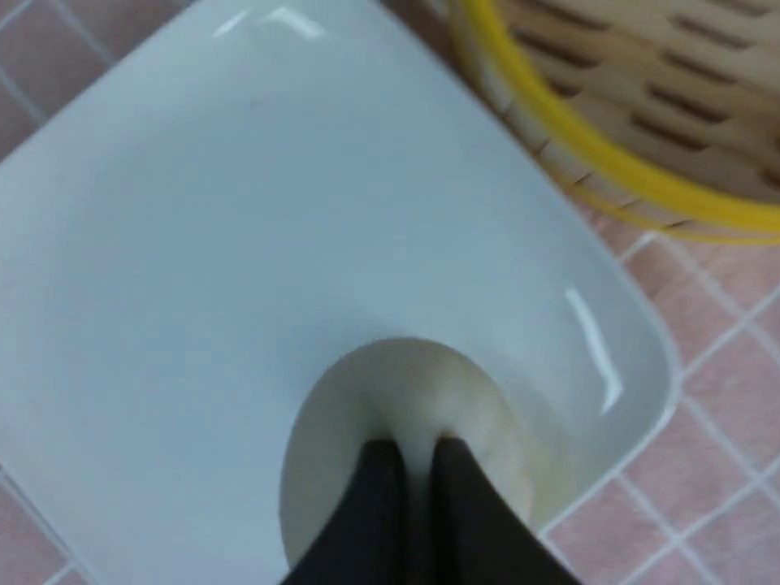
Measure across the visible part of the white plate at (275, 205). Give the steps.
Actual span: about 24.0 cm
Edges: (53, 525), (515, 145)
Span in pixels = sqrt((515 - 53)^2 + (525 - 145)^2) = 598 px
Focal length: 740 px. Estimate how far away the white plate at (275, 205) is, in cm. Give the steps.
Depth = focal length * actual span / span in pixels = 740 * 24.0 / 598 = 29.7 cm
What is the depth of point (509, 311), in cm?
29.4
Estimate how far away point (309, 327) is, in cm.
30.1
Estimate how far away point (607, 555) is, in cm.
29.4
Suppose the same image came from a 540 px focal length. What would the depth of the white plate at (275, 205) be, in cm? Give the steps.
Depth = focal length * actual span / span in pixels = 540 * 24.0 / 598 = 21.7 cm
